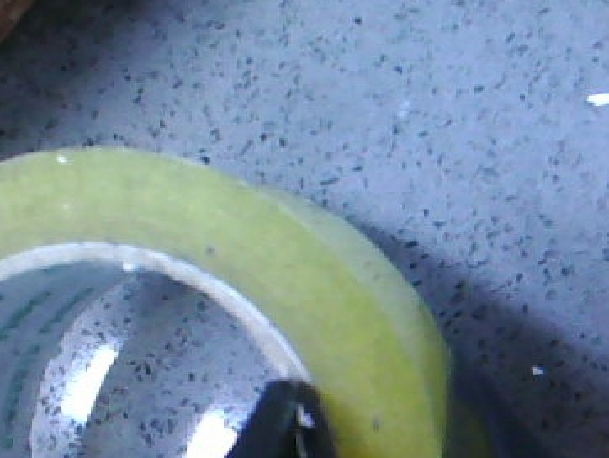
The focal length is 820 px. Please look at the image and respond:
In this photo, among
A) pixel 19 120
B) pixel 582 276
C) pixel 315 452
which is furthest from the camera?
pixel 19 120

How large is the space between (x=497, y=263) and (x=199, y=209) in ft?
0.34

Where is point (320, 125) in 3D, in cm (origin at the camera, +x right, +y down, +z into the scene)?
(0.4, -2.7, 21.6)

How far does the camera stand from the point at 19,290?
0.12 metres

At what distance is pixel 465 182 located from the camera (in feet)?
0.67

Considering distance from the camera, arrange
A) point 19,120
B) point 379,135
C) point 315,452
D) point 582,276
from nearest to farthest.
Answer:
point 315,452 < point 582,276 < point 379,135 < point 19,120

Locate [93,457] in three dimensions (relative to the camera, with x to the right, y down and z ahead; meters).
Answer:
(-0.050, 0.054, 0.204)

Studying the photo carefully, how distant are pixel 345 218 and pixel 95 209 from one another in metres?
0.10

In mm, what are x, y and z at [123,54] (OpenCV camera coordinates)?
(-50, -49, 235)

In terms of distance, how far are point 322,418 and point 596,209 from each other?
4.58 inches

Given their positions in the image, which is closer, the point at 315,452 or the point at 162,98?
the point at 315,452

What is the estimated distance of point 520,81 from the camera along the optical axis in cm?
20.8

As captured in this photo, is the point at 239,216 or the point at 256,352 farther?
the point at 256,352

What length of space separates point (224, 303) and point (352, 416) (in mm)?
23

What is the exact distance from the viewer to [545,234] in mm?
196

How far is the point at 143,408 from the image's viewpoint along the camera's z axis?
0.673ft

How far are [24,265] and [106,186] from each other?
0.61 inches

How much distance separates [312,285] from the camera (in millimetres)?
109

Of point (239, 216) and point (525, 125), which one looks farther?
point (525, 125)

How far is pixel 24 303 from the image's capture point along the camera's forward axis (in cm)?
13.1

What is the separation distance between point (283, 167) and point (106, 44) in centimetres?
6.5

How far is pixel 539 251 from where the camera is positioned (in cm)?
19.5

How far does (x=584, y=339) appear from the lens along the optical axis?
18.8 centimetres
